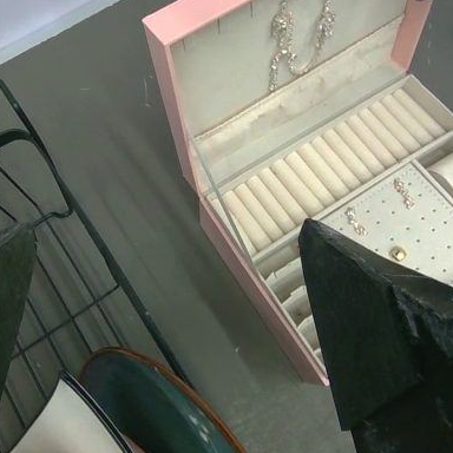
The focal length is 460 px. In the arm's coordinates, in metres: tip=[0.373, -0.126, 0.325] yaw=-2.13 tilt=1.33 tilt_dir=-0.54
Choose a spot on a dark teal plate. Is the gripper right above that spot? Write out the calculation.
Dark teal plate: pixel (151, 406)
Where the gripper would land: (197, 341)
Offset right in the image ≈ -0.023 m
Offset up in the image ≈ -0.052 m
Image right, in the arm's axes = (cos(yaw), sin(yaw)) = (cos(-2.13), sin(-2.13)) = (-0.531, -0.848)
Image up, in the arm's axes = (-sin(yaw), cos(yaw)) = (0.848, -0.531)
Move = offset right · image right + offset up · image up = -0.023 · (-0.531, -0.848) + (-0.052) · (0.848, -0.531) = (-0.032, 0.047) m
Goal = tip + move = (0.373, -0.126) + (-0.032, 0.047) = (0.341, -0.079) m
Distance to move = √((-0.032)² + 0.047²) = 0.057 m
Lined up (within 0.02 m)? 0.057 ≥ 0.02, so no
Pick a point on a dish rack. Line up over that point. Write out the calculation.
Dish rack: pixel (83, 308)
Where the gripper would land: (197, 341)
Offset right in the image ≈ -0.105 m
Offset up in the image ≈ 0.029 m
Image right, in the arm's axes = (cos(yaw), sin(yaw)) = (cos(-2.13), sin(-2.13)) = (-0.531, -0.848)
Image up, in the arm's axes = (-sin(yaw), cos(yaw)) = (0.848, -0.531)
Move = offset right · image right + offset up · image up = -0.105 · (-0.531, -0.848) + 0.029 · (0.848, -0.531) = (0.080, 0.074) m
Goal = tip + move = (0.373, -0.126) + (0.080, 0.074) = (0.453, -0.052) m
Distance to move = √(0.080² + 0.074²) = 0.109 m
Lined up before moving (within 0.02 m)? 0.109 ≥ 0.02, so no
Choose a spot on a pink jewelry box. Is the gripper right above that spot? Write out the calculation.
Pink jewelry box: pixel (211, 44)
Where the gripper would land: (197, 341)
Offset right in the image ≈ 0.021 m
Offset up in the image ≈ 0.158 m
Image right, in the arm's axes = (cos(yaw), sin(yaw)) = (cos(-2.13), sin(-2.13)) = (-0.531, -0.848)
Image up, in the arm's axes = (-sin(yaw), cos(yaw)) = (0.848, -0.531)
Move = offset right · image right + offset up · image up = 0.021 · (-0.531, -0.848) + 0.158 · (0.848, -0.531) = (0.123, -0.102) m
Goal = tip + move = (0.373, -0.126) + (0.123, -0.102) = (0.496, -0.228) m
Distance to move = √(0.123² + (-0.102)²) = 0.160 m
Lined up (within 0.02 m)? 0.160 ≥ 0.02, so no
